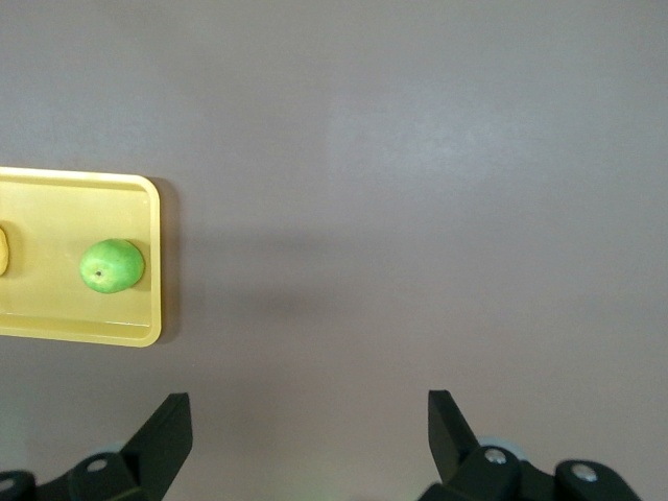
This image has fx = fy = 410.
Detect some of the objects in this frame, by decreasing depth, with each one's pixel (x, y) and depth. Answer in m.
- yellow tray: [48, 218]; 0.628 m
- yellow fruit: [4, 251]; 0.623 m
- green apple: [109, 265]; 0.555 m

